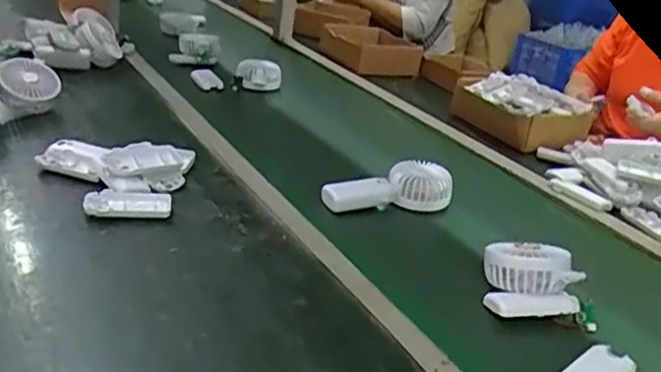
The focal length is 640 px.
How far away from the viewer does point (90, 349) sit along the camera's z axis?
0.534 meters

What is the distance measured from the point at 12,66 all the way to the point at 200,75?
35.0cm

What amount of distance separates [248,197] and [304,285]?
200 mm

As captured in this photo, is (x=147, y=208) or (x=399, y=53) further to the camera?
(x=399, y=53)

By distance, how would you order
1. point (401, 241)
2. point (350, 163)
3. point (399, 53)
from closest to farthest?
point (401, 241) → point (350, 163) → point (399, 53)

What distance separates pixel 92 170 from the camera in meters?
0.793

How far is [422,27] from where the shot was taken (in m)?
1.983

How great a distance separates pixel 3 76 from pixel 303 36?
0.789 metres

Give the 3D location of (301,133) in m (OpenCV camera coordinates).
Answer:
(-0.053, -0.096, 1.174)

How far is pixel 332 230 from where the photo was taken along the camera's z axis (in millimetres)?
834

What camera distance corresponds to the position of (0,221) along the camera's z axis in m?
0.688

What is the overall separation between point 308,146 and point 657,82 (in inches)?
31.47

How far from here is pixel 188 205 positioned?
2.541ft

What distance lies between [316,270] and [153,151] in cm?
30.4

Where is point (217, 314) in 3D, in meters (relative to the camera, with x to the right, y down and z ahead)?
(-0.103, 0.118, 0.591)

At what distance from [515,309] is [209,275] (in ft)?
1.011

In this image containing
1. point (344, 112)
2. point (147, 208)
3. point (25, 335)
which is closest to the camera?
point (25, 335)

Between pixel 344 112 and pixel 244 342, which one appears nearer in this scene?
pixel 244 342

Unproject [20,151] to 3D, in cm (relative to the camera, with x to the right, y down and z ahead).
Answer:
(-39.9, -4.5, 82.8)

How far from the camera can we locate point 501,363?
668 mm

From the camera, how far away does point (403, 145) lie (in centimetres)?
124.4

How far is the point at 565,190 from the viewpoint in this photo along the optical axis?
0.967 m

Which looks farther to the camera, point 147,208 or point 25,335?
point 147,208
